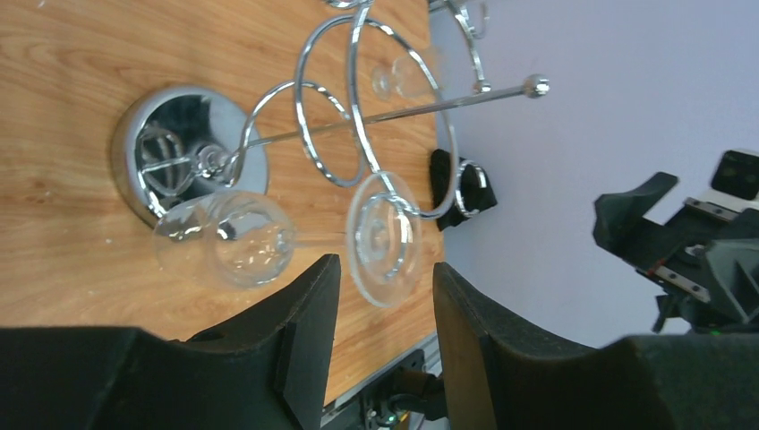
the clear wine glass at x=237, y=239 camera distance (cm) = 23.4
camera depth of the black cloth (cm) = 81.4
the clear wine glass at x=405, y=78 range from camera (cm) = 61.4
